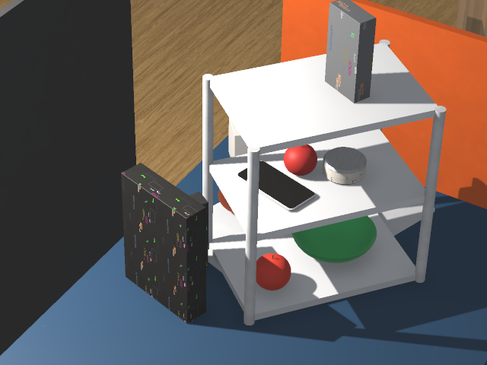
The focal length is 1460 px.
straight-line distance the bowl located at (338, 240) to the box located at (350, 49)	0.51 m.
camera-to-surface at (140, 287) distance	2.91 m.
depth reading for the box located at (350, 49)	2.64 m.
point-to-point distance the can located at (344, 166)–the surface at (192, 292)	0.38 m.
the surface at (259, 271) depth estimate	2.85 m.
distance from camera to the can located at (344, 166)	2.82 m.
